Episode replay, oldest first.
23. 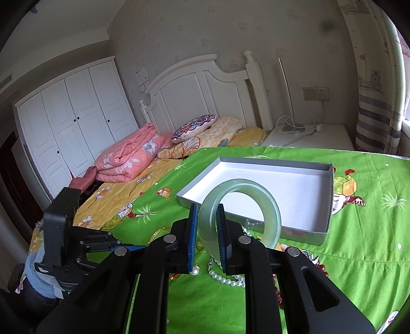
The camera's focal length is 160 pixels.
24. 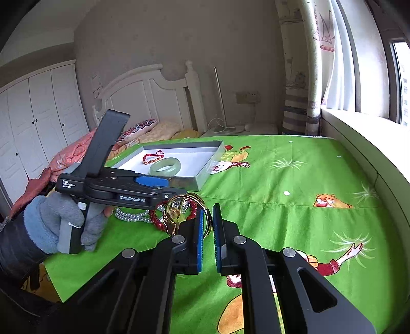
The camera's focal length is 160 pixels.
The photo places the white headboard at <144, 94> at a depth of 1282 millimeters.
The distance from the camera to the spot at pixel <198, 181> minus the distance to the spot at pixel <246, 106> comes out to -790 millimeters.
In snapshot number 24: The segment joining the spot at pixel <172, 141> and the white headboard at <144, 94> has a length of 991 millimeters.
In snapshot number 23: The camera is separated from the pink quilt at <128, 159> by 1074 millimeters.
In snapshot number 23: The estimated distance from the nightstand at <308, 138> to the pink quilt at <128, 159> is 1176 millimeters.
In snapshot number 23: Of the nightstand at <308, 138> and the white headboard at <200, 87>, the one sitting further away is the white headboard.
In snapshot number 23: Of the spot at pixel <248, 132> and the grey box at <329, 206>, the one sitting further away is the spot at pixel <248, 132>.
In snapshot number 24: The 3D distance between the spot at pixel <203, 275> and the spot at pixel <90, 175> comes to 166 millimeters.
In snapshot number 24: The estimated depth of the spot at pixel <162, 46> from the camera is 1026 millimeters.
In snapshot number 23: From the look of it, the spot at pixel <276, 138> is 836 millimeters from the camera.
